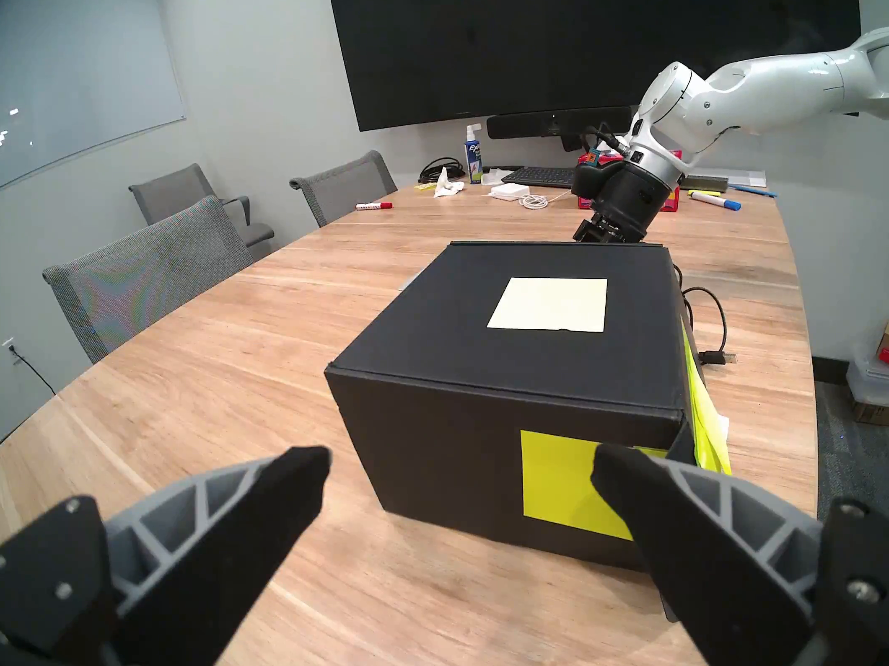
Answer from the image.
Hey, how wide's the box?
1. 20.8 centimeters
2. 38.1 centimeters
3. 11.4 centimeters
-> 1
